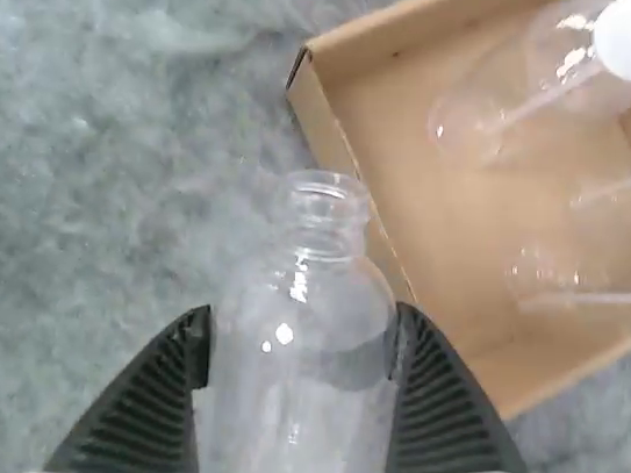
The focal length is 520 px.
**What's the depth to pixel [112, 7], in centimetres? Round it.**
I'd estimate 22 centimetres.

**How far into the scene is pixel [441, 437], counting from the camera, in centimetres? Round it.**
Roughly 9 centimetres.

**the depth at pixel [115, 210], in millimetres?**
218 millimetres or so.

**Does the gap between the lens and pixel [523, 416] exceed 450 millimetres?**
no

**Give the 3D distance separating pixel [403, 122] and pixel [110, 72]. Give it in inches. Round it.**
About 5 inches, straight-line.

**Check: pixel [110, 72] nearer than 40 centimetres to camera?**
yes

